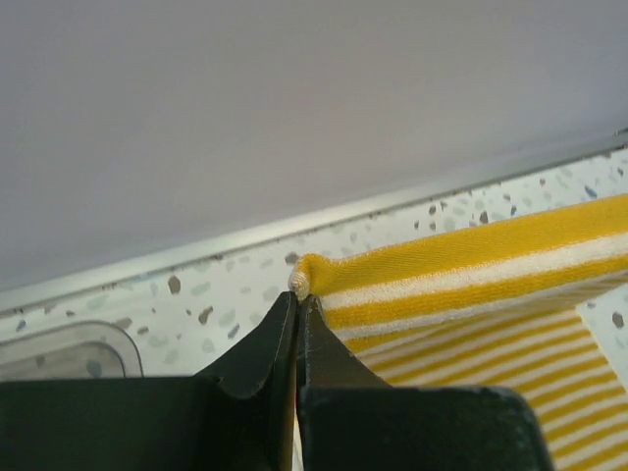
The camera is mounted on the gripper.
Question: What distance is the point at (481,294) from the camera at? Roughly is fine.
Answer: approx. 155 mm

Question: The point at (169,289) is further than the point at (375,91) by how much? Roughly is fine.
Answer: approx. 73 mm

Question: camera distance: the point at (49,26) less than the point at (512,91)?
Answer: yes

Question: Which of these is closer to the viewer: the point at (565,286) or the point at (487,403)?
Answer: the point at (487,403)

